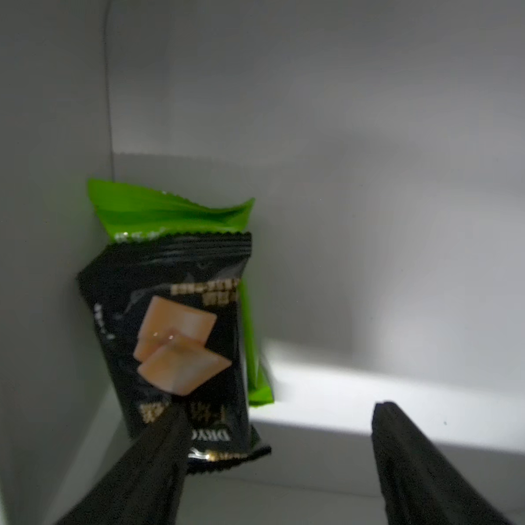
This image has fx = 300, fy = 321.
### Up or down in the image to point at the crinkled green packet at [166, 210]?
Up

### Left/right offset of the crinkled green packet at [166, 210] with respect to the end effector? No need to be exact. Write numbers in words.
Left three centimetres

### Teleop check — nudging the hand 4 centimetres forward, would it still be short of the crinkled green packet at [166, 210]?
Nope

